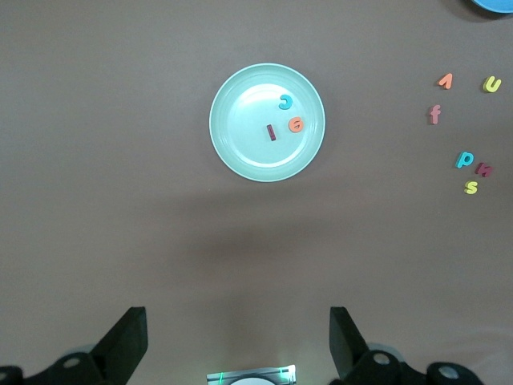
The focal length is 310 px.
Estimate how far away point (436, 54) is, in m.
0.537
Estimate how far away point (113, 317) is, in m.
0.635
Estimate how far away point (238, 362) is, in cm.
67.3
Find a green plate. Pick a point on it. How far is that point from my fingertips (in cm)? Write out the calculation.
Where the fingertips would meet: at (239, 313), depth: about 16.4 cm
Green plate: at (240, 143), depth: about 55.4 cm
Forward = object depth - fingertip depth = 55.4 - 16.4 = 39.0 cm
Right of the fingertips: about -2.2 cm
Down from the fingertips: about -15.5 cm
Distance = sqrt(forward^2 + right^2 + down^2) = sqrt(39.0^2 + (-2.2)^2 + (-15.5)^2) = 42.0 cm
